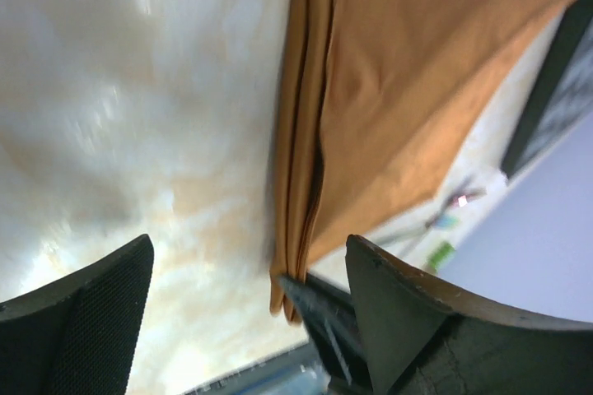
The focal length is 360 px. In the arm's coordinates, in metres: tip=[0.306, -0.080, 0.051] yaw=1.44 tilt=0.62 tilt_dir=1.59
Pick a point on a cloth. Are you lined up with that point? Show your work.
Cloth: at (397, 65)
Where the gripper would land, going straight down: (203, 191)
Offset right in the image ≈ 0.118 m
Offset up in the image ≈ 0.036 m
Image right, in the arm's axes = (cos(yaw), sin(yaw)) = (cos(1.44), sin(1.44)) = (0.130, 0.991)
Image up, in the arm's axes = (-sin(yaw), cos(yaw)) = (-0.991, 0.130)
Move = offset right × image right + offset up × image up = 0.118 × (0.130, 0.991) + 0.036 × (-0.991, 0.130) = (-0.020, 0.122) m
Target = tip + move = (0.306, -0.080) + (-0.020, 0.122) = (0.286, 0.042) m
Distance to move = √((-0.020)² + 0.122²) = 0.124 m
Lined up (within 0.02 m)? 0.124 ≥ 0.02, so no
